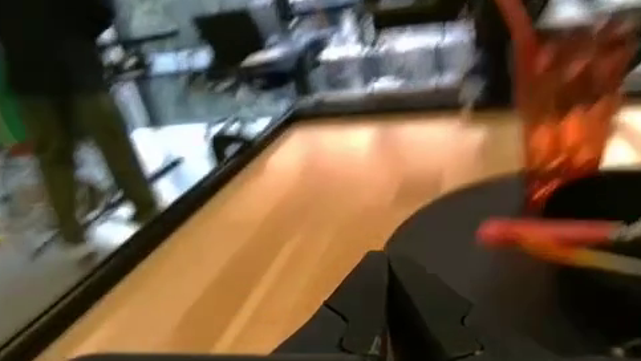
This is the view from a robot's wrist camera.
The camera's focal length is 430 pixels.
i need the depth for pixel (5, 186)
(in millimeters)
Maybe 2417 millimeters.
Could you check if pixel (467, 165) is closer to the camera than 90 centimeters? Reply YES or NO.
YES
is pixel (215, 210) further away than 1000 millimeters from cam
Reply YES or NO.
NO
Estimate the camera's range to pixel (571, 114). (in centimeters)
33.6 centimeters from the camera.
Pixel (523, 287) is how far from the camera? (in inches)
It's about 12.1 inches away.
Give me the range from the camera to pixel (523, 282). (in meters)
Somewhere near 0.312 meters.
